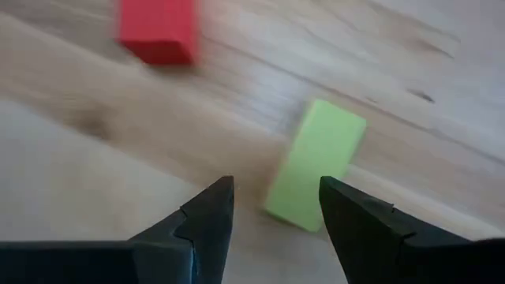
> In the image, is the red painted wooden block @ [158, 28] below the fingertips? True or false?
False.
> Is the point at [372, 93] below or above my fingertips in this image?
Above.
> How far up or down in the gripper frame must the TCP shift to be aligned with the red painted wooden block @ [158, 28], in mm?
Up: 63 mm.
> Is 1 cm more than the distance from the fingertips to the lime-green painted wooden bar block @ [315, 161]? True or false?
False
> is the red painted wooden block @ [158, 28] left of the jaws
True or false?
True
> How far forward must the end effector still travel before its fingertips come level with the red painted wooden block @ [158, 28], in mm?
Roughly 24 mm.
